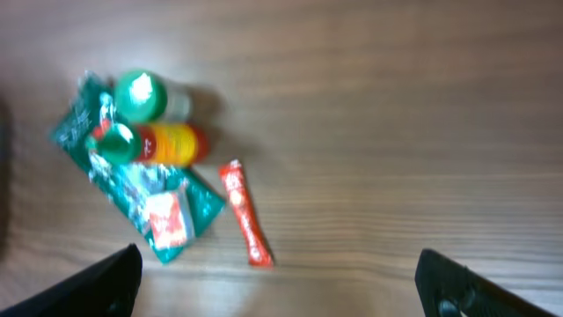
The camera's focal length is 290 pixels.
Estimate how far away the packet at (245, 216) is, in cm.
41.1
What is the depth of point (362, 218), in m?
0.380
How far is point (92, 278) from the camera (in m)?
0.071
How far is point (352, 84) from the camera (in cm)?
37.8
